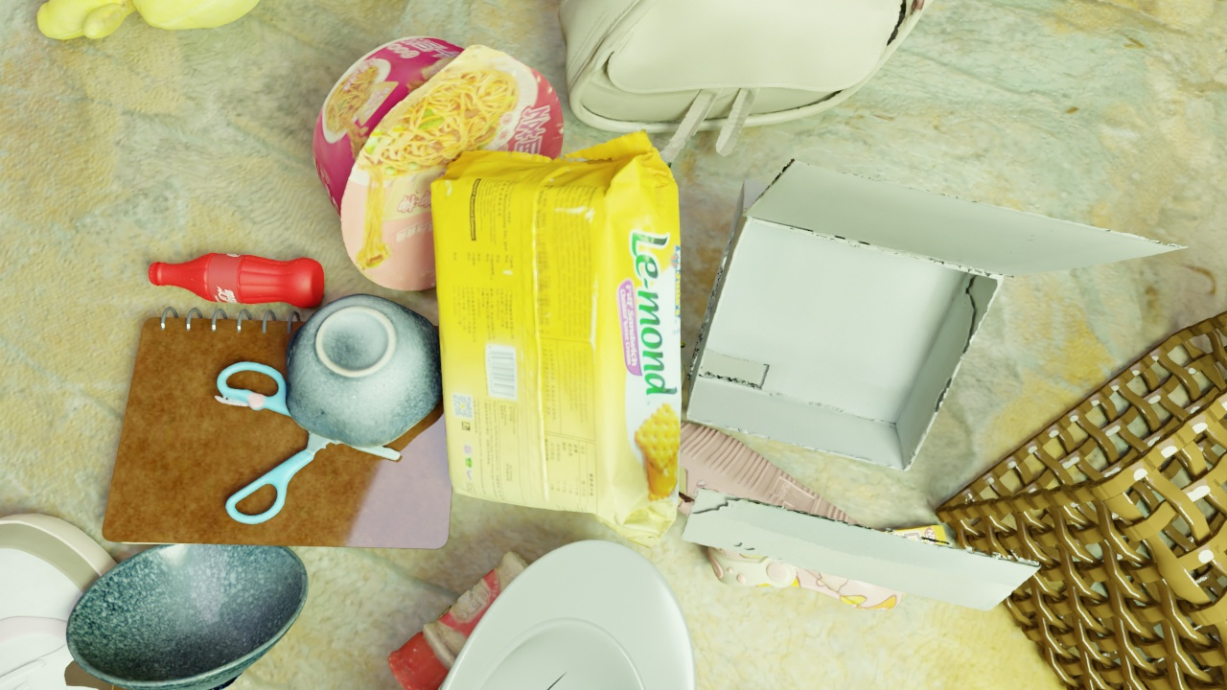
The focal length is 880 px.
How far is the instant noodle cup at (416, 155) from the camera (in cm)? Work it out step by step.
Edge pixels: (541, 75), (355, 267)
Actual size across the view ≈ 18.4 cm
Size in pixels = √((541 - 355)² + (267 - 75)²) = 267 px
Distance from the camera = focal length × actual size / size in pixels = 880 × 18.4 / 267 = 60.6 cm
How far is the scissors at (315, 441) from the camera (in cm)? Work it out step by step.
Edge pixels: (217, 379), (400, 458)
Actual size across the view ≈ 13.4 cm
Size in pixels = √((400 - 217)² + (458 - 379)²) = 199 px
Distance from the camera = focal length × actual size / size in pixels = 880 × 13.4 / 199 = 59.3 cm
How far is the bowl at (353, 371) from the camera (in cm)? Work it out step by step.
Edge pixels: (286, 371), (440, 371)
Actual size across the view ≈ 10.2 cm
Size in pixels = 440 - 286 = 154 px
Distance from the camera = focal length × actual size / size in pixels = 880 × 10.2 / 154 = 58.3 cm
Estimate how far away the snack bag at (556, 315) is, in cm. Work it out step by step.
Edge pixels: (627, 135), (648, 546)
Actual size across the view ≈ 25.3 cm
Size in pixels = √((648 - 627)² + (546 - 135)²) = 412 px
Distance from the camera = focal length × actual size / size in pixels = 880 × 25.3 / 412 = 54.0 cm
